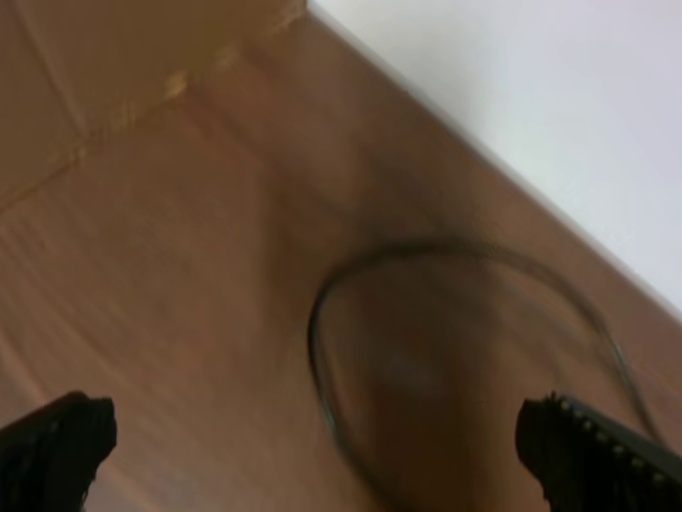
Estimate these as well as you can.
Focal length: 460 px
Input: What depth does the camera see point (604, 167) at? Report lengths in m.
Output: Roughly 0.337 m
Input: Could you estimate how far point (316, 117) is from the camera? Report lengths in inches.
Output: Roughly 14.5 in
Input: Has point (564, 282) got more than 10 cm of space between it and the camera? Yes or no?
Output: Yes
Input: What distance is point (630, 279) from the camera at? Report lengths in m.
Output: Roughly 0.379 m
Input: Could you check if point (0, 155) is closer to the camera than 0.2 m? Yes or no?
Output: No
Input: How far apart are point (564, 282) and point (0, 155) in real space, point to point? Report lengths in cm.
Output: Roughly 39.6 cm
